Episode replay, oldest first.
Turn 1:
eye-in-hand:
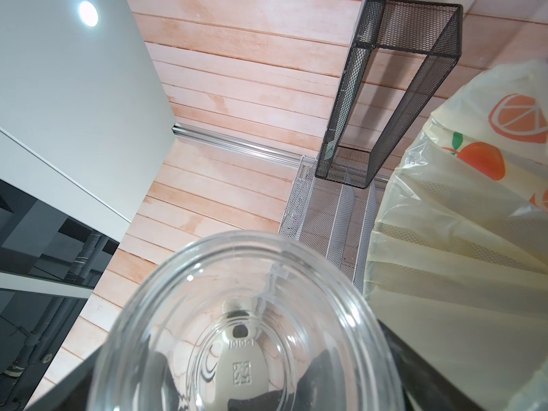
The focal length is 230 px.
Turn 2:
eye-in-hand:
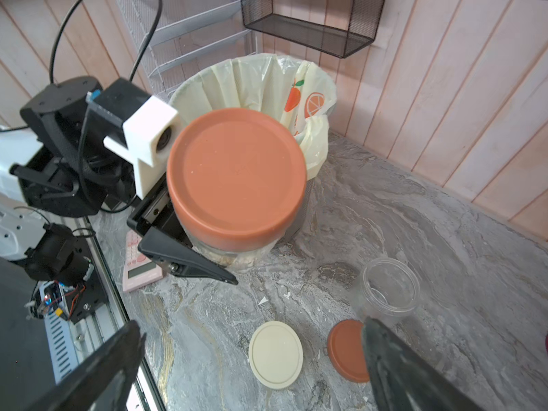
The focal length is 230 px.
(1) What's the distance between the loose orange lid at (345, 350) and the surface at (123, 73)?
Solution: about 81.7 cm
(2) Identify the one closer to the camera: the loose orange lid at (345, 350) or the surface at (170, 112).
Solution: the surface at (170, 112)
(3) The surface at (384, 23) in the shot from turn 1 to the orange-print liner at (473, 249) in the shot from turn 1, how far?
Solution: about 31.0 cm
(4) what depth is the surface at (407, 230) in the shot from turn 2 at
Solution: about 52.6 cm
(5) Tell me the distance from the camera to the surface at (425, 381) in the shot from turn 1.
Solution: about 6.8 cm
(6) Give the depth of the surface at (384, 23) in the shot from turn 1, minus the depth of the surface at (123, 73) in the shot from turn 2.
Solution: -26.7 cm
